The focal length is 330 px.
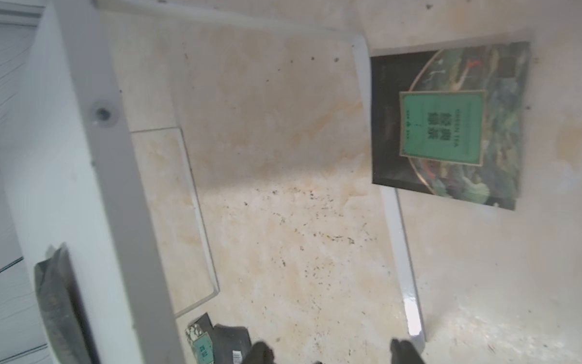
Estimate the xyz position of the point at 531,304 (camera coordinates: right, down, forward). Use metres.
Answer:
(0.132, 0.062, 0.165)

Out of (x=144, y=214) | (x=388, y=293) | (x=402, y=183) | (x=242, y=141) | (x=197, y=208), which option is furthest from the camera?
(x=197, y=208)

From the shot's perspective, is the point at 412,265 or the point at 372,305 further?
the point at 372,305

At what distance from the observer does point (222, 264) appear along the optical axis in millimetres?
431

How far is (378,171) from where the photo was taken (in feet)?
0.722

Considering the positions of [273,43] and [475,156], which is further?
[273,43]

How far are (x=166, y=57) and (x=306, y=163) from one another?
25.6 centimetres

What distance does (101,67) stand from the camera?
0.345 feet

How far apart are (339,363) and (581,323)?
0.200m

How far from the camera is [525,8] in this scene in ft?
0.452

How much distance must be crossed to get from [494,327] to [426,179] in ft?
0.296

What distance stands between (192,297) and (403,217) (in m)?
0.404

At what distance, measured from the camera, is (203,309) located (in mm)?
504

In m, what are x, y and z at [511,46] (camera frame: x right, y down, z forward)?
(0.110, -0.063, 0.145)

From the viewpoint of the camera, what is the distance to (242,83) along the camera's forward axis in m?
0.318

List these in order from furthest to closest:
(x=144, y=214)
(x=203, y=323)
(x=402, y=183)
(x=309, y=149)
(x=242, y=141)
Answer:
(x=203, y=323), (x=242, y=141), (x=309, y=149), (x=402, y=183), (x=144, y=214)

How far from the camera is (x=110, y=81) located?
4.17 inches

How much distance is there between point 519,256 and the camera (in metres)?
0.164

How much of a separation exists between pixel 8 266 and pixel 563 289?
2.702ft

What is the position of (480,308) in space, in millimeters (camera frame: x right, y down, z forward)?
(115, 71, 188)

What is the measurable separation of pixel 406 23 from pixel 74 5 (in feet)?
0.526

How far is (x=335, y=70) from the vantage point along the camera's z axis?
0.760ft

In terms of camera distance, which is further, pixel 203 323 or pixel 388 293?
pixel 203 323
